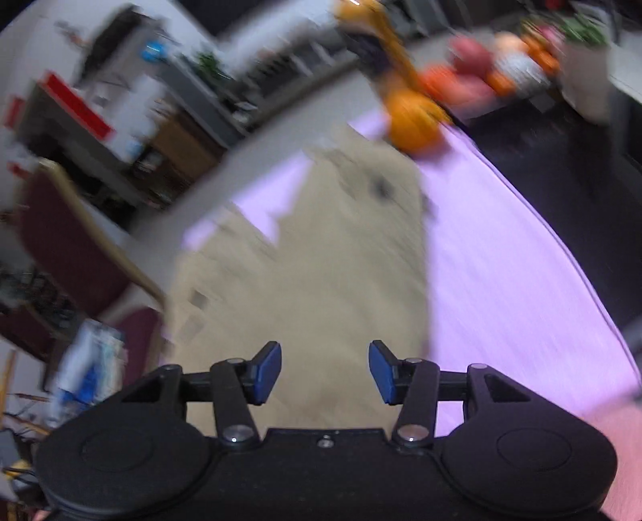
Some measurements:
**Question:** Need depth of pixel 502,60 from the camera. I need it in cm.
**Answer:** I'd estimate 34.0 cm.

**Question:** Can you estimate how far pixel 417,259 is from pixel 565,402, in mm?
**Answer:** 222 mm or so.

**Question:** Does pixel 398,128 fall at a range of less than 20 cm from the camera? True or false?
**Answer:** False

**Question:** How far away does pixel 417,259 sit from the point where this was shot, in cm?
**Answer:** Looks like 32.9 cm.

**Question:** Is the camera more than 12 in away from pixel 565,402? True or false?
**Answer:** False

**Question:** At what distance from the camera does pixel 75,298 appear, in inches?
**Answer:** Approximately 24.1 in.

